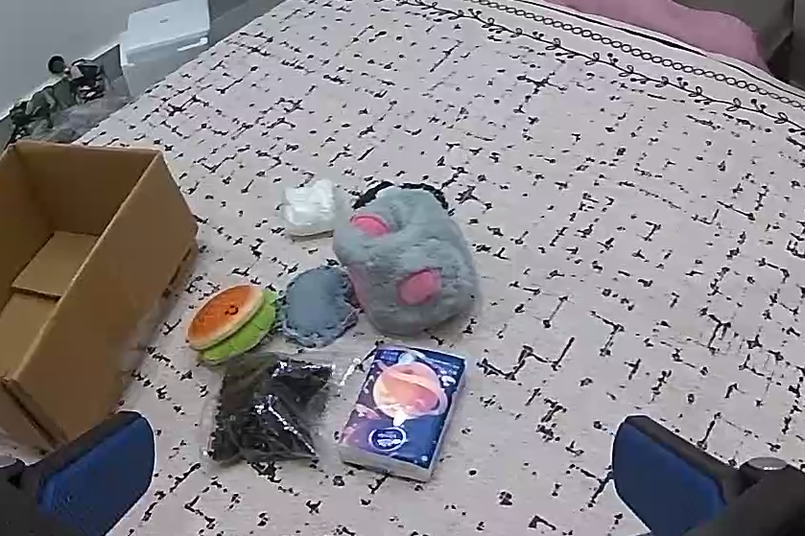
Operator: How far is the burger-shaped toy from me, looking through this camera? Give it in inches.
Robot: 16.9 inches
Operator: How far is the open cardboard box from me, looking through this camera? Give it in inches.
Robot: 20.4 inches
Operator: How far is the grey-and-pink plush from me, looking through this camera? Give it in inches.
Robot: 15.7 inches
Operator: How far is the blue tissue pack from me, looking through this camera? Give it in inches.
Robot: 14.8 inches
